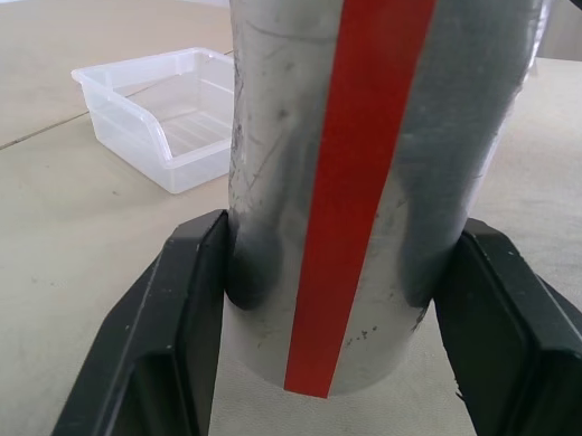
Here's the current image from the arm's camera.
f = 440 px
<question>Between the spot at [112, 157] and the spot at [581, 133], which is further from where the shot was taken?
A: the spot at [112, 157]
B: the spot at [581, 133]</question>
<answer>B: the spot at [581, 133]</answer>
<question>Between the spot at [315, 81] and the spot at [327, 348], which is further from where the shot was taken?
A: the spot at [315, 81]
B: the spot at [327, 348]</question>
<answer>B: the spot at [327, 348]</answer>
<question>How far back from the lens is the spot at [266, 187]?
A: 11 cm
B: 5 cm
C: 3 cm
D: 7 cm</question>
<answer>D: 7 cm</answer>
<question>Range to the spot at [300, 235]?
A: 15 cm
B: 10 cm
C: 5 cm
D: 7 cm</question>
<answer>D: 7 cm</answer>
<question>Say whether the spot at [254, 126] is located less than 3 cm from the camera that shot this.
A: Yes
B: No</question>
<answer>B: No</answer>
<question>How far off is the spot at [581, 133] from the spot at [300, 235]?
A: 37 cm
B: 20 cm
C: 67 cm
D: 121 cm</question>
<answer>A: 37 cm</answer>
